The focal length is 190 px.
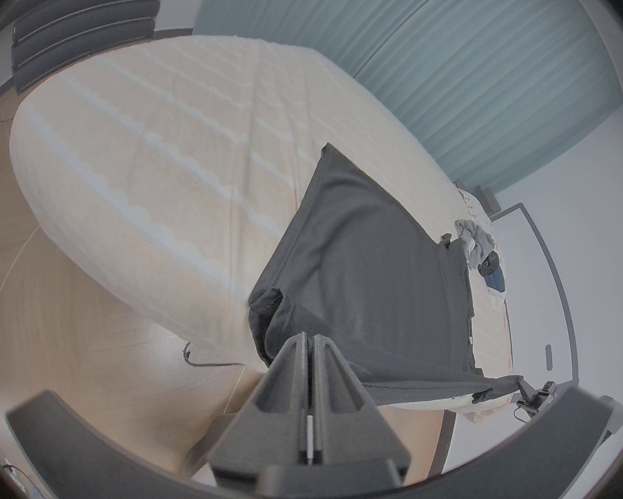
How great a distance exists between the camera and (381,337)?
0.735 feet

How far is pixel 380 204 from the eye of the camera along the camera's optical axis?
336mm

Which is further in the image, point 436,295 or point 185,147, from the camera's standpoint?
point 436,295

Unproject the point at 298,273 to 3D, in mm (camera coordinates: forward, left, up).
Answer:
(188, 13, -24)

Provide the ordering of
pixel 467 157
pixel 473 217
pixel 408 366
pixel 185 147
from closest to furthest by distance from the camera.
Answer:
pixel 185 147
pixel 408 366
pixel 473 217
pixel 467 157

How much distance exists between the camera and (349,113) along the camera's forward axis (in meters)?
0.50

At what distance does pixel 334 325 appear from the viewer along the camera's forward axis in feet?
0.62

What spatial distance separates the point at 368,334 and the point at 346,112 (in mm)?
587

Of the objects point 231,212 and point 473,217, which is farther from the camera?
point 473,217

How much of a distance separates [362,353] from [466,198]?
1.64 m

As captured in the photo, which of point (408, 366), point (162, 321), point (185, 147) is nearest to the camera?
point (162, 321)

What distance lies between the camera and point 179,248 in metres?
0.14

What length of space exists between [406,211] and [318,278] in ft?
1.00

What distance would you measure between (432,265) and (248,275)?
1.292 feet

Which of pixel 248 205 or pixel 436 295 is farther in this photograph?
pixel 436 295

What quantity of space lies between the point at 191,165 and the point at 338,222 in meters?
0.19

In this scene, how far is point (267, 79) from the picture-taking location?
0.33 meters

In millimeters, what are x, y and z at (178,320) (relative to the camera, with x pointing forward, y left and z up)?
(132, 110, -60)

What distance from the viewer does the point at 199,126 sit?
18.7 centimetres

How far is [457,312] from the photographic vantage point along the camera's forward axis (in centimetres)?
39.2

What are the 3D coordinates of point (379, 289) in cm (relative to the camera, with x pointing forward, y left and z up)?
(25.0, -9.4, -5.6)

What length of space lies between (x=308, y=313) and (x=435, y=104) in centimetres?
181.0

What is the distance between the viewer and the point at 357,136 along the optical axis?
1.439 feet
